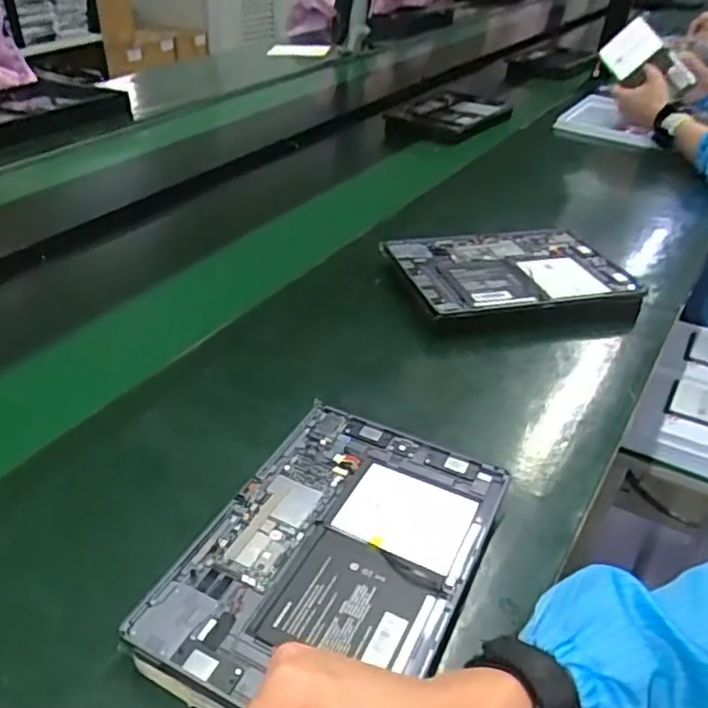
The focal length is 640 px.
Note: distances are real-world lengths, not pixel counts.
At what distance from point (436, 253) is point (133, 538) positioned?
19.62 inches

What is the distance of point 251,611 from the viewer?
14.69 inches

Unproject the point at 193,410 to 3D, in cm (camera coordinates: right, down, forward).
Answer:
(-14.5, 5.2, 56.1)

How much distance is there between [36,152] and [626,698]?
1.349 m

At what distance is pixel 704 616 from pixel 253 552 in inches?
10.15

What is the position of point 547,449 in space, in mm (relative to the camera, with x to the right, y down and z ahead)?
(166, 85, 568)

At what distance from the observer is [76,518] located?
1.476 feet

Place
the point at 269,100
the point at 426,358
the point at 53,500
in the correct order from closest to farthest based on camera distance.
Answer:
the point at 53,500 → the point at 426,358 → the point at 269,100

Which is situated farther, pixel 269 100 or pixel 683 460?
pixel 269 100

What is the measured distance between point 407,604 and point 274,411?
0.741 feet

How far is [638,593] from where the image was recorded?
13.49 inches

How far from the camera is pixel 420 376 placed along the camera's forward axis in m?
0.645

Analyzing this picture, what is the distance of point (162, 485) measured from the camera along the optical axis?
0.492 metres

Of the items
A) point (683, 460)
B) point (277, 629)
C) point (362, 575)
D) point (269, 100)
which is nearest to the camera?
point (277, 629)

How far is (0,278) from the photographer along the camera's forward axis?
33.17 inches

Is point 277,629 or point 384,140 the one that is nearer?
point 277,629

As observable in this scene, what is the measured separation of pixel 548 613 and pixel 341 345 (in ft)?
1.242

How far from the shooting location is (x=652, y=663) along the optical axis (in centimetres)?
30.7

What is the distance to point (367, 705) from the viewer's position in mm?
267

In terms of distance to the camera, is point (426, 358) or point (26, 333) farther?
point (26, 333)

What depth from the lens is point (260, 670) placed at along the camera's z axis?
13.48 inches

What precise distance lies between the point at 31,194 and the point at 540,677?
52.53 inches

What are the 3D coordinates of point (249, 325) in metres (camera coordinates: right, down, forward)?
(-0.111, -0.027, 0.670)
